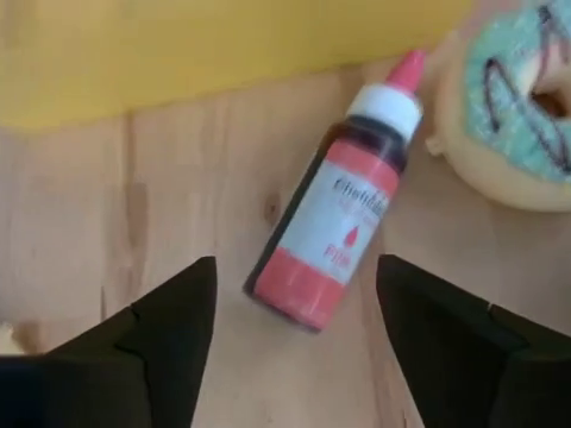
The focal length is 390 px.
To reach the red food-colouring bottle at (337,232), the hand has to go right.
